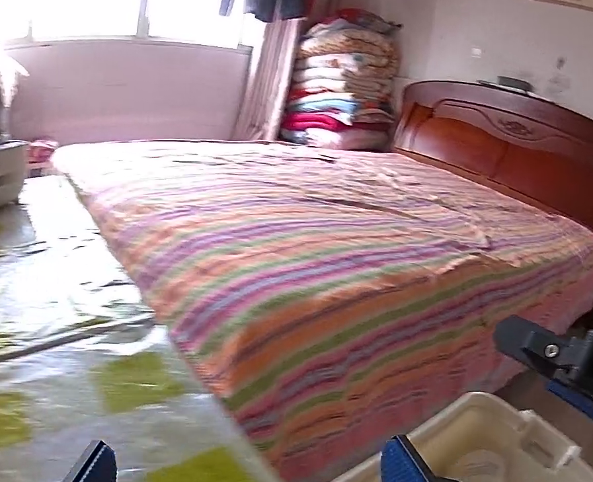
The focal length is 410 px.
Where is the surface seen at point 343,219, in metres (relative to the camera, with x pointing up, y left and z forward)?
(0.040, -0.085, 0.733)

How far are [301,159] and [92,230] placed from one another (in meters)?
1.021

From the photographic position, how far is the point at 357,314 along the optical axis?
43.6cm

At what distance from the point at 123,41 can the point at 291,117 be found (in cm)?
128.3

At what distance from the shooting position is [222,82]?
2.824 metres

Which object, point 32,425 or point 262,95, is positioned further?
point 262,95

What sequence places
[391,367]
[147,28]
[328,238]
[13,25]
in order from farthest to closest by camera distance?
[147,28] > [13,25] > [328,238] > [391,367]

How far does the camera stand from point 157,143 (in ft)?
4.572

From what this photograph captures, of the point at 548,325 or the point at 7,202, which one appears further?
the point at 548,325

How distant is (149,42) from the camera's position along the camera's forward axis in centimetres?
241.5

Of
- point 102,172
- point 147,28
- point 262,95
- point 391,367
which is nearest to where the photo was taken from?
point 391,367

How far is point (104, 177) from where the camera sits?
87.4 centimetres

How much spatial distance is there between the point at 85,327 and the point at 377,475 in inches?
10.47

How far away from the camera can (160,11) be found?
7.892ft

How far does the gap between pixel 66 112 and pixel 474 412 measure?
2.688m

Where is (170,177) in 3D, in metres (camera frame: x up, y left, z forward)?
(0.151, 0.277, 0.883)

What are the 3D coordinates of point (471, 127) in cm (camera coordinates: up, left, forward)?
(71.3, -102.8, 219.2)

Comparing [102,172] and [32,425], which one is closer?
[32,425]

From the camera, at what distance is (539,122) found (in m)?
1.869

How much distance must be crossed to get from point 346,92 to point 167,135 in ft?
4.080

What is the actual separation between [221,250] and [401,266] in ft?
0.808

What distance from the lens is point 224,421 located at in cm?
24.1

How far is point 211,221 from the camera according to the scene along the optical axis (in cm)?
59.8
